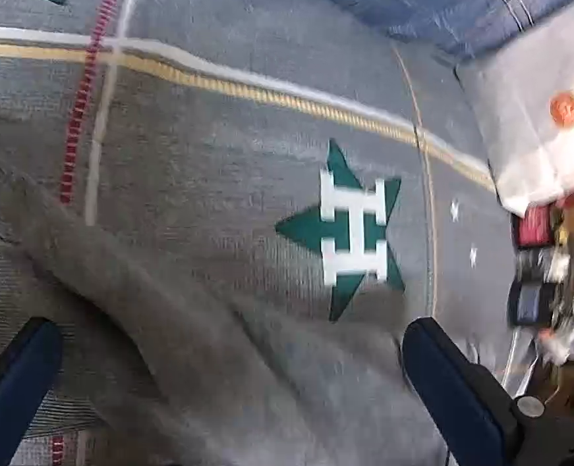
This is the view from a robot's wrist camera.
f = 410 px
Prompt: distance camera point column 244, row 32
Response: 21.1 centimetres

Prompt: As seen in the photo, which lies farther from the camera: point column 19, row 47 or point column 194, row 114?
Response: Point column 194, row 114

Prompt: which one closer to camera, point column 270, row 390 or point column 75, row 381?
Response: Point column 75, row 381

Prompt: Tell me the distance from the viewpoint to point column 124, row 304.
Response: 12.8 centimetres

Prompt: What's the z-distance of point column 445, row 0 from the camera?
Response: 30.4 centimetres

